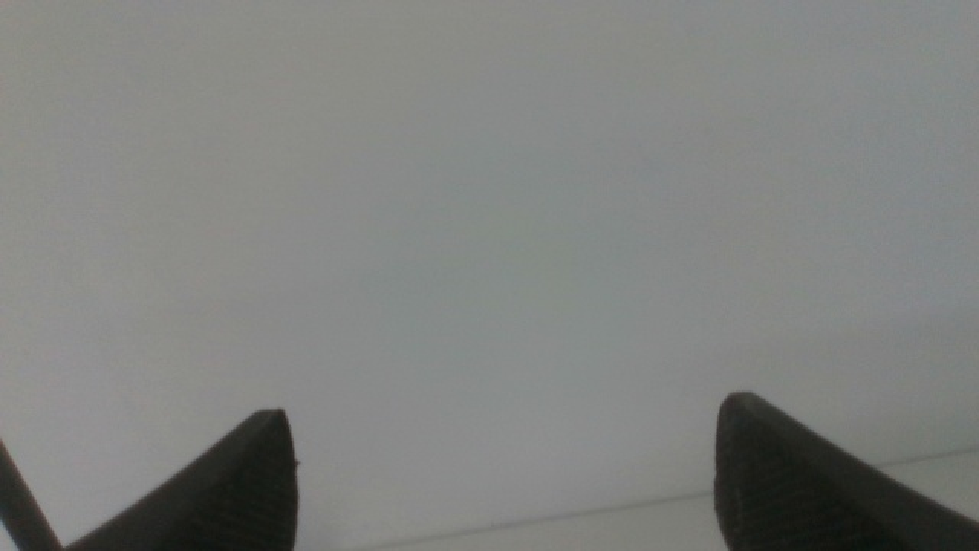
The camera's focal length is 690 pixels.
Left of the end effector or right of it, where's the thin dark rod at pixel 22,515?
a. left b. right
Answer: a
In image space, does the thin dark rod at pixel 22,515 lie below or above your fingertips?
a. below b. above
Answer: a
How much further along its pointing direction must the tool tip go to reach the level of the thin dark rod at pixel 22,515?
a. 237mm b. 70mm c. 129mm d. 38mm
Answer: a
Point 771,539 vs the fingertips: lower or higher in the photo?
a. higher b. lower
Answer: b
